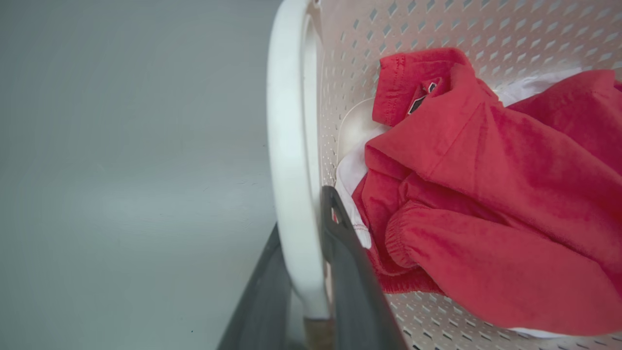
Operator: Which is the far one, the spot at (181, 304) or the spot at (89, 79)? Format: JSON
Robot: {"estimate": "spot at (89, 79)"}
Operator: Estimate the distance from the camera to the spot at (190, 131). [centimeters] Format: JSON
Robot: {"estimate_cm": 32.5}
Operator: Tell me how far into the scene the spot at (57, 155) sits, measured from the camera. [centimeters] Format: JSON
Robot: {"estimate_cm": 35.0}
